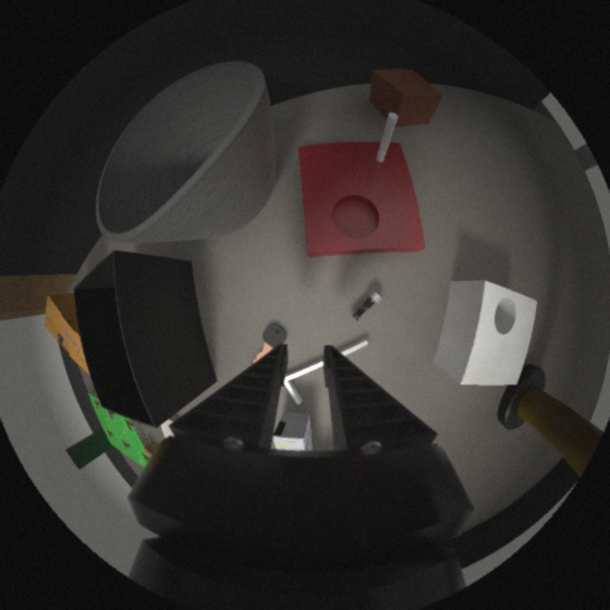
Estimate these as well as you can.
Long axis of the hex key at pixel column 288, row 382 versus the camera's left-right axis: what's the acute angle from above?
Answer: 28°
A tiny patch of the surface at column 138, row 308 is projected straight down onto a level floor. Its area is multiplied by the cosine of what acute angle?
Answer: 90°
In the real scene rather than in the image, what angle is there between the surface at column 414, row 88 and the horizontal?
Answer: 1°
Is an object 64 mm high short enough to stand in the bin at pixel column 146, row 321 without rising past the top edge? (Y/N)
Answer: Y
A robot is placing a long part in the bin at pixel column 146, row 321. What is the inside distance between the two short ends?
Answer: 125 mm
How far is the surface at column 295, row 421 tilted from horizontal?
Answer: 90°
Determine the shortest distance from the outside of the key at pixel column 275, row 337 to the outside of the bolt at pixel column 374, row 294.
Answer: 57 mm
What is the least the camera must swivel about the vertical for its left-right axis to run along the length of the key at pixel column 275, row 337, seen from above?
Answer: 56°
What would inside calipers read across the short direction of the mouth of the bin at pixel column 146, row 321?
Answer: 110 mm
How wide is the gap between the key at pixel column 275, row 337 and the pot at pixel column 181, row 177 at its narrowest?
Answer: 88 mm
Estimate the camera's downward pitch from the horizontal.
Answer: 80°
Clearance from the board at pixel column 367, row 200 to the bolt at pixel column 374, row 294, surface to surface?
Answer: 30 mm
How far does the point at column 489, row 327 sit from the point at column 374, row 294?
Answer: 96 mm
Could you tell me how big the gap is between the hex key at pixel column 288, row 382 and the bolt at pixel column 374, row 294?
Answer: 16 mm
